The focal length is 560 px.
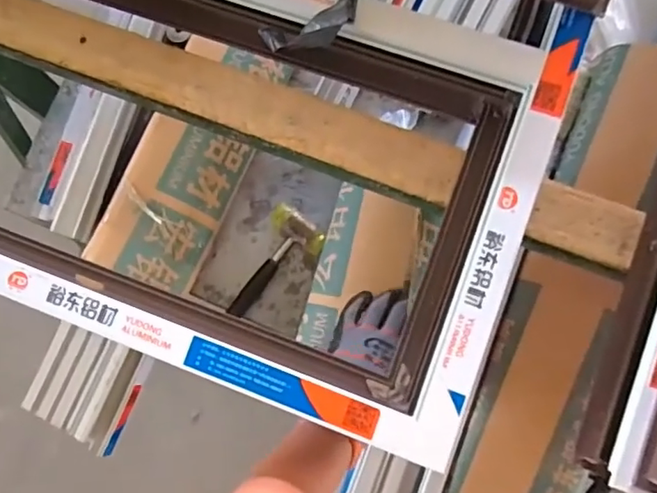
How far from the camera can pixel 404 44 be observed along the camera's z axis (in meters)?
0.476

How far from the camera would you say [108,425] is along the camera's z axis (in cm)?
64.3

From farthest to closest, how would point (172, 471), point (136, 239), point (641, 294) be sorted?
point (172, 471) > point (136, 239) > point (641, 294)

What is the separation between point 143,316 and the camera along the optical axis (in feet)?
1.407

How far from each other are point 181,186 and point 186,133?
6.6 centimetres

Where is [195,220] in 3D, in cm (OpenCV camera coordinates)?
(-16.2, -3.2, 65.1)

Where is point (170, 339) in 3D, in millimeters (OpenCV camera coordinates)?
(-126, 73, 424)

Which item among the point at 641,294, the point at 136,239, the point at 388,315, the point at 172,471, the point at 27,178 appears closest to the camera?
the point at 641,294

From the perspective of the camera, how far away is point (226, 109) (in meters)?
0.518

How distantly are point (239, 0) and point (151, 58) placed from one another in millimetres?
108

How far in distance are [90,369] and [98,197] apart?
0.699ft

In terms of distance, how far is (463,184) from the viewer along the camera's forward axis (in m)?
0.518

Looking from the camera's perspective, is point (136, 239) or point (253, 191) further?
point (253, 191)

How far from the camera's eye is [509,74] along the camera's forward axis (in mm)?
474

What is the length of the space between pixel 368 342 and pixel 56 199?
0.439 meters

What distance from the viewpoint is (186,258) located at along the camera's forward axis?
0.647 metres

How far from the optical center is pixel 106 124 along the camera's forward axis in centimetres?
68.4

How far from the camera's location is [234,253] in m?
0.698

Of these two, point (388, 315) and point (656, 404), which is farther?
point (388, 315)

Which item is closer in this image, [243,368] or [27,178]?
[243,368]

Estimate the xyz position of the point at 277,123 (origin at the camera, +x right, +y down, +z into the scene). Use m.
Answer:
(-0.051, -0.116, 0.522)

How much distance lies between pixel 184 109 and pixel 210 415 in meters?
0.956

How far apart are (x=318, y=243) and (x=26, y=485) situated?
1139 millimetres
